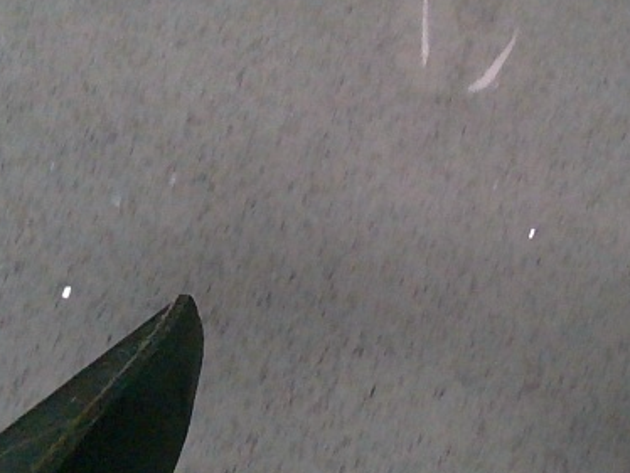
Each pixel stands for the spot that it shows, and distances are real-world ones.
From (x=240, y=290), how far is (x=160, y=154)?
91 millimetres

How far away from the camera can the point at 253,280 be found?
0.332 meters

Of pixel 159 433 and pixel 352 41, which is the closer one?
pixel 159 433

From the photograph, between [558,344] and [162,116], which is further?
[162,116]

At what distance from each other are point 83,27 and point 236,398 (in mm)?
246

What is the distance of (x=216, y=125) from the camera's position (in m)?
0.376

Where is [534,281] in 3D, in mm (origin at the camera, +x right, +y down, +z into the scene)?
(110, 23, 328)

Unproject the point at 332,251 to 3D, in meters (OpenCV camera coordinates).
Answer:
(0.010, 0.007, 0.338)

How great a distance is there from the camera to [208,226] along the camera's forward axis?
0.347m

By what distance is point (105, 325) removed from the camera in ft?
1.061

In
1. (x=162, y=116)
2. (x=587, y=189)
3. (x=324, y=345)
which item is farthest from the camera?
(x=162, y=116)

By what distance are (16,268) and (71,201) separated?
0.041m

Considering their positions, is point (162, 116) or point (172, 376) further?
point (162, 116)

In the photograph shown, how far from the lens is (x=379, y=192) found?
353 millimetres

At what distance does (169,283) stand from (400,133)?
14.5 cm

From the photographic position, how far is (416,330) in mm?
317

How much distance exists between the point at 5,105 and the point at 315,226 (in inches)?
7.33

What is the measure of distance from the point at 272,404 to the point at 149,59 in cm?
21.5

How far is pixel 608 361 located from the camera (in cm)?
30.7

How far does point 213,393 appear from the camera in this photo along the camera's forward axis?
1.006 ft

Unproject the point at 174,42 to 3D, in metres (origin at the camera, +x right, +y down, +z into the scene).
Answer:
(-0.083, -0.116, 0.406)

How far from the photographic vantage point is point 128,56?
40.1cm

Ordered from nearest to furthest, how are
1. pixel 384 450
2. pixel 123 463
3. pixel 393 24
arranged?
1. pixel 123 463
2. pixel 384 450
3. pixel 393 24
